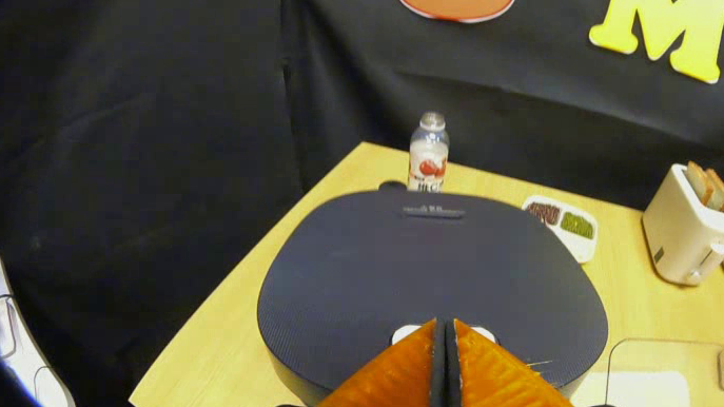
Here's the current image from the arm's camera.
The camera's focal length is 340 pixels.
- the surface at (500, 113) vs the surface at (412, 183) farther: The surface at (500, 113)
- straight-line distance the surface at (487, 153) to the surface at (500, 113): 115mm
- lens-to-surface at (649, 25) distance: 411mm
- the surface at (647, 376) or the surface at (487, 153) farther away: The surface at (487, 153)
